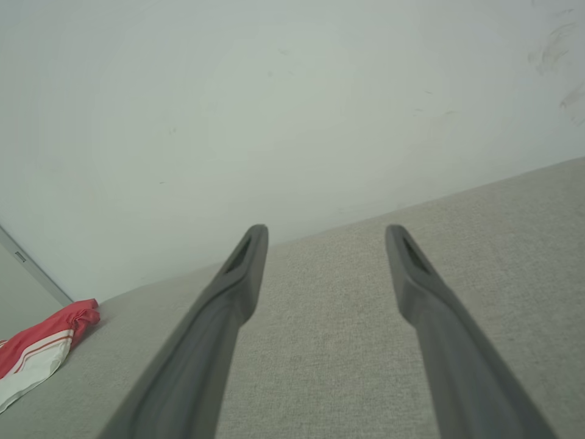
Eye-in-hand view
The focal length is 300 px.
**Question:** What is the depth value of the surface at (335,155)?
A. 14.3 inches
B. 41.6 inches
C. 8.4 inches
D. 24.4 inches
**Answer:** D

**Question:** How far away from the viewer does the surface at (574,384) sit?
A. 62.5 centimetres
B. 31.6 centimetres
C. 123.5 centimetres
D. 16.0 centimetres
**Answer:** D

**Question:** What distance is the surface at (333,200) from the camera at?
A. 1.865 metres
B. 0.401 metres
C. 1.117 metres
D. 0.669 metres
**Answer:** D

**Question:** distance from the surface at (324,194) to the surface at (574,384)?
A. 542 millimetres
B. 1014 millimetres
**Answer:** A

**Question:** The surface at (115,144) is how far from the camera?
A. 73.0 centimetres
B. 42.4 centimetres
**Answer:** A

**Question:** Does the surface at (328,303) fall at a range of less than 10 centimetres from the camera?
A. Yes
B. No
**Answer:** B

